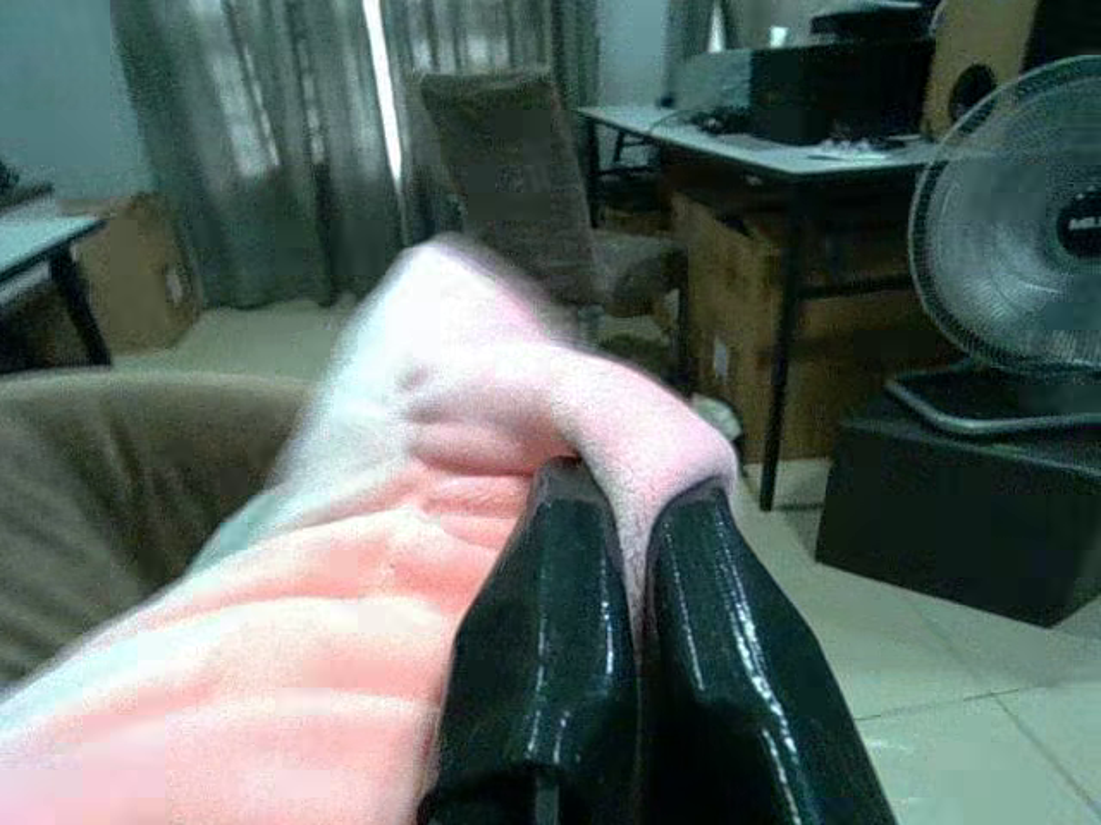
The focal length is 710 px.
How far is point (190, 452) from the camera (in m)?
0.62
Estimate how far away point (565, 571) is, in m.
0.07
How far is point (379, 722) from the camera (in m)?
0.08
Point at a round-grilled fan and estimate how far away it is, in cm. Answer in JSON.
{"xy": [1015, 243], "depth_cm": 101.4}
